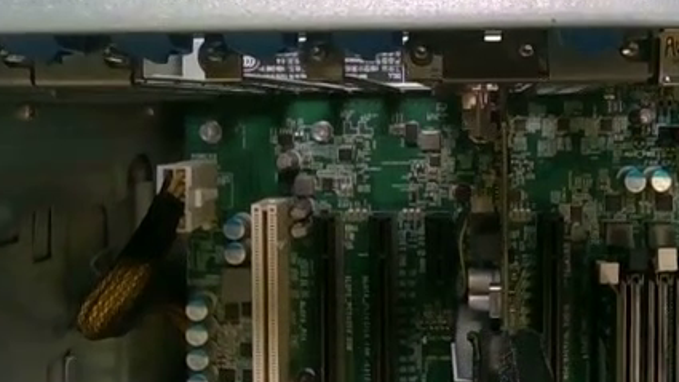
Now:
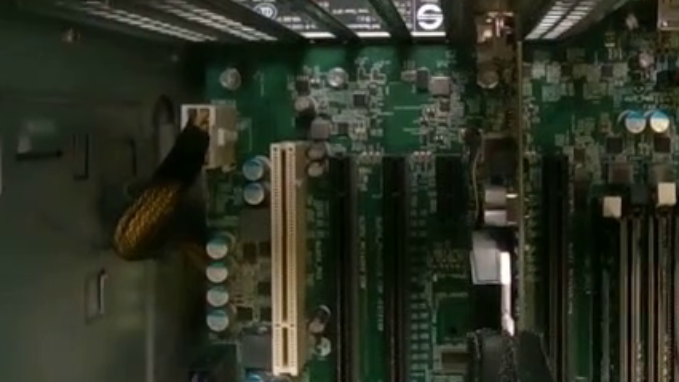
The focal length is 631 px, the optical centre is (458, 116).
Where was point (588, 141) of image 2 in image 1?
[586, 198]
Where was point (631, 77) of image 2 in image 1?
[632, 131]
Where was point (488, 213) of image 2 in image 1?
[472, 297]
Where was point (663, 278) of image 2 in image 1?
[664, 345]
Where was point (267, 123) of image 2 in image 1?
[250, 178]
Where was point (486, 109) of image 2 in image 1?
[478, 165]
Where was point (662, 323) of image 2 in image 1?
out of view
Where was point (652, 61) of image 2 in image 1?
[654, 116]
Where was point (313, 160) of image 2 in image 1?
[296, 220]
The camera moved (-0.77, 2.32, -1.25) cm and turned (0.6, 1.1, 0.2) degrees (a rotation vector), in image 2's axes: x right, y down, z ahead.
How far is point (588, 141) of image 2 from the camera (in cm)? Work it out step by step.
In image 1: (586, 198)
Lens distortion: small
With the camera's turn undone = (586, 198) rotated by (-0.6, -1.1, -0.2) degrees = (574, 204)
Shift in y = 204 − 141 = 63 px
Pixels from centre = 204 − 116 = 88 px
Depth = (focal length × move down − pixels from centre × move ahead) / shift = (631 × 2.32 − 88 × (-1.25)) / 63 = (1463.92 − (-110)) / 63 = 1573.92 / 63 = 25.0 cm
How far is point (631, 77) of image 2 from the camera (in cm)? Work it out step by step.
In image 1: (632, 131)
Lens distortion: small
With the camera's turn undone = (632, 131) rotated by (-0.6, -1.1, -0.2) degrees = (619, 137)
Shift in y = 137 − 77 = 60 px
Pixels from centre = 137 − 116 = 21 px
Depth = (focal length × move down − pixels from centre × move ahead) / shift = (631 × 2.32 − 21 × (-1.25)) / 60 = (1463.92 − (-26.25)) / 60 = 1490.17 / 60 = 24.8 cm
